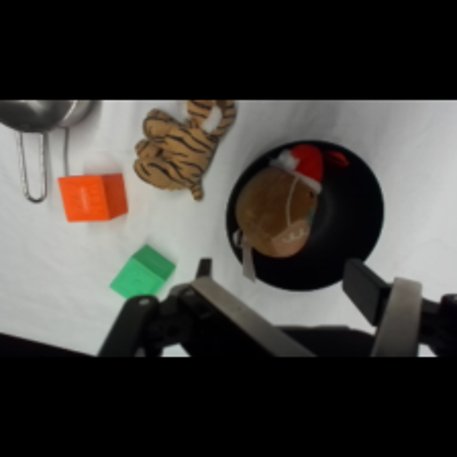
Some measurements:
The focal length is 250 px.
The black bowl at [349, 217] is placed, relative to the tiger-striped plush toy at [174, 156], to the right in this shot.
To place the tiger-striped plush toy at [174, 156] at the orange block at [86, 198], the robot would have to move it horizontally to the left in the image.
In the image, the green block at [145, 272] is, relative to the black bowl at [349, 217], on the left.
